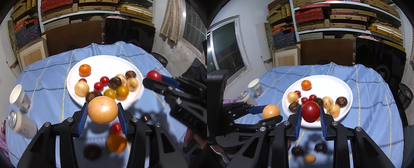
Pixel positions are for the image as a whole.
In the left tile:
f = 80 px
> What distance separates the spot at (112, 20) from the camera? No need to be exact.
81 centimeters.
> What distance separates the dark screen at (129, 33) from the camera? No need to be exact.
99 centimeters.
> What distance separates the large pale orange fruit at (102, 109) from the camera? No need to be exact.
9 centimeters.
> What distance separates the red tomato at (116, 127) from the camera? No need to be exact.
16 centimeters.
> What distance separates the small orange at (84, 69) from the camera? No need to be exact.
27 centimeters.
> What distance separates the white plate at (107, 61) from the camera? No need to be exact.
34 centimeters.
